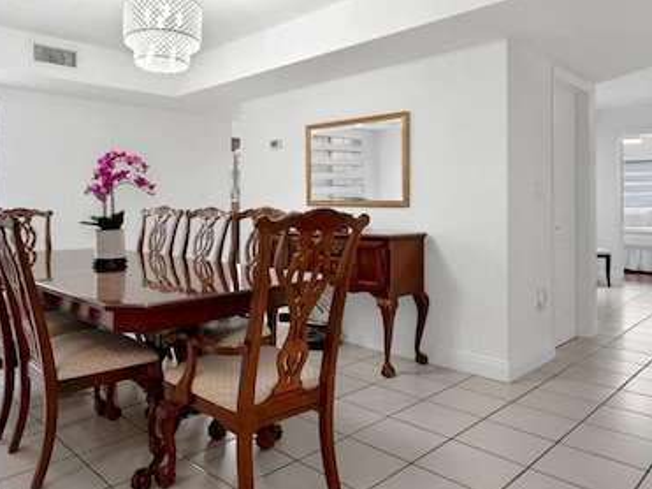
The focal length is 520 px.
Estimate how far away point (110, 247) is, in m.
2.82
